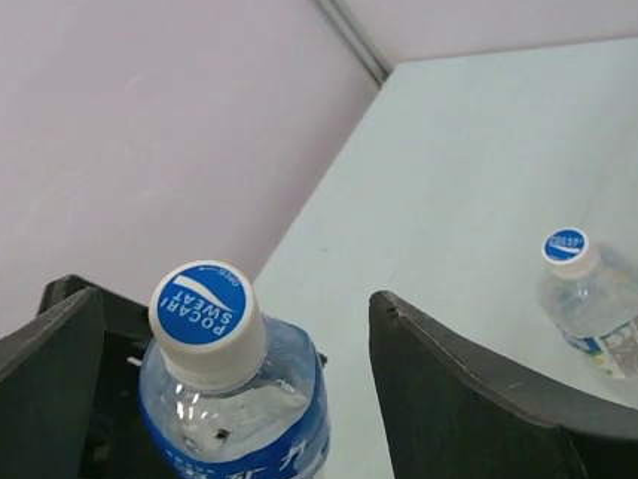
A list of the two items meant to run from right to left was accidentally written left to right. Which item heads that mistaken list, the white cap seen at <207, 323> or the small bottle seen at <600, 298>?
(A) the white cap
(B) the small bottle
(A) the white cap
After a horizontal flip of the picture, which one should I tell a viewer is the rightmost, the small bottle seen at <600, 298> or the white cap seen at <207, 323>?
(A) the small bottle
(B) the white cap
(B) the white cap
